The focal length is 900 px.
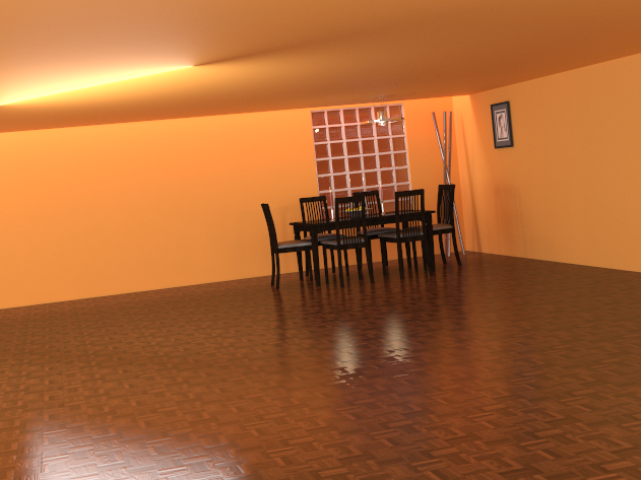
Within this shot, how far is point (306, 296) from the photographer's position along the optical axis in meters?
7.70

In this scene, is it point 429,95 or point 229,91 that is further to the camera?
point 429,95

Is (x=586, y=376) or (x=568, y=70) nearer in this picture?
(x=586, y=376)

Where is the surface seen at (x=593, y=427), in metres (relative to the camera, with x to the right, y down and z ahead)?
(1.01, 0.70, 3.45)

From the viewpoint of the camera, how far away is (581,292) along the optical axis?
21.7 ft

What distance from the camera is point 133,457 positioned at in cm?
357

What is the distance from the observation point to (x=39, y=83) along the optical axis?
5.08m

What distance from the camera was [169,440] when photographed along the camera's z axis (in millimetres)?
3749

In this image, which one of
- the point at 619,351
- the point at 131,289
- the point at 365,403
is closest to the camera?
the point at 365,403

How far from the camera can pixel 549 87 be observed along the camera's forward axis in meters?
8.26

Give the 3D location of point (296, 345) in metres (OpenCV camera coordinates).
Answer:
(-0.15, 0.65, 5.57)

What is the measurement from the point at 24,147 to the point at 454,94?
445 centimetres

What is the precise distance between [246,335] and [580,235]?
3.50 meters

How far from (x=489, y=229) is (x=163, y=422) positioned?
626 cm

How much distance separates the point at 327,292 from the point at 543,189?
7.72ft

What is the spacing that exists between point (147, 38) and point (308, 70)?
6.72 ft

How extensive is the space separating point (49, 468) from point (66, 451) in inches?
8.5

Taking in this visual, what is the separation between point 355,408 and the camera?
4.01 metres

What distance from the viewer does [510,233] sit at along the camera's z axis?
30.5 feet

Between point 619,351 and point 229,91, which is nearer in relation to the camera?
point 619,351

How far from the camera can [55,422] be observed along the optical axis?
4207mm

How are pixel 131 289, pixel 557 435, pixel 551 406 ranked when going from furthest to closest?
1. pixel 131 289
2. pixel 551 406
3. pixel 557 435

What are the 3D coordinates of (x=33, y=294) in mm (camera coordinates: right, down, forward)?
(-2880, 551, 8922)
